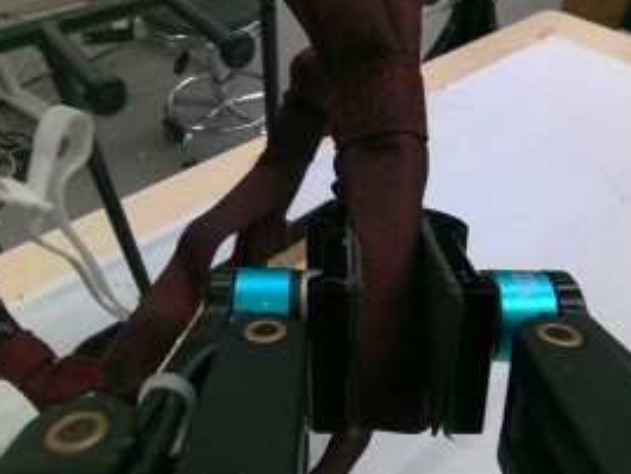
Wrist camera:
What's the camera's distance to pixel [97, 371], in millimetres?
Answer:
It's roughly 181 mm from the lens.
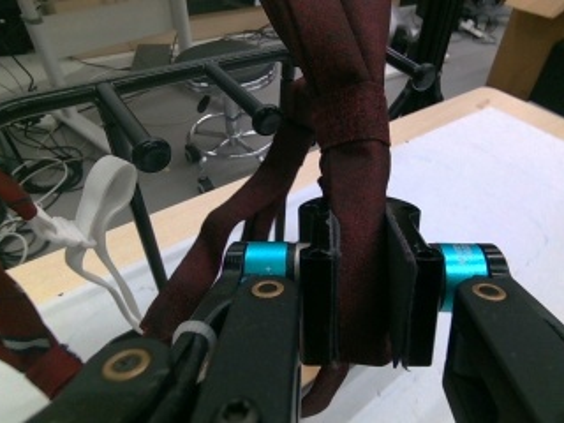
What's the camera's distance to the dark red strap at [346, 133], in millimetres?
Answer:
It's roughly 81 mm from the lens.
